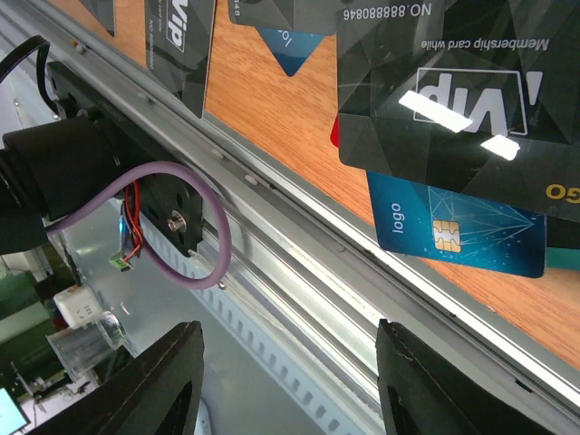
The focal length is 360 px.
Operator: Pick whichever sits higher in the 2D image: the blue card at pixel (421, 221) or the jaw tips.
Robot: the blue card at pixel (421, 221)
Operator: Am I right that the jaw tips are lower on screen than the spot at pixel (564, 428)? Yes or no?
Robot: no
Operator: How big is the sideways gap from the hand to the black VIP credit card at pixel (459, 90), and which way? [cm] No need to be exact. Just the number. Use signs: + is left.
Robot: -5
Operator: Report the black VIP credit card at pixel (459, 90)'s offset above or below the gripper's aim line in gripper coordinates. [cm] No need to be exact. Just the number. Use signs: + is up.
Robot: 6
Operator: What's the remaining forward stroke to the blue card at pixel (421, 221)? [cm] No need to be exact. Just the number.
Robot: 4
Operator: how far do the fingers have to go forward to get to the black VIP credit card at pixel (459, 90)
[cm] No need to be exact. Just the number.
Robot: 3
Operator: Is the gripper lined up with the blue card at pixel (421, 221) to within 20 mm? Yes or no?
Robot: no
